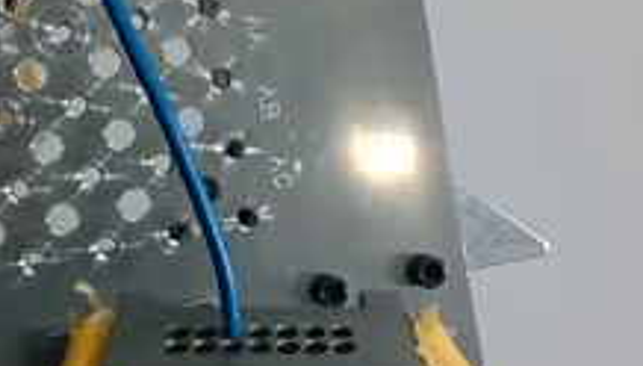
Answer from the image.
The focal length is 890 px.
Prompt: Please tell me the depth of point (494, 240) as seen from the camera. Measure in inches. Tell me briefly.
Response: It's about 11.1 inches away.

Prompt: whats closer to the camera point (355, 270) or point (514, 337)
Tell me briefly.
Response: The closer one is point (355, 270).

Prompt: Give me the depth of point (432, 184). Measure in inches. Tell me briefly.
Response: It's about 10.3 inches away.

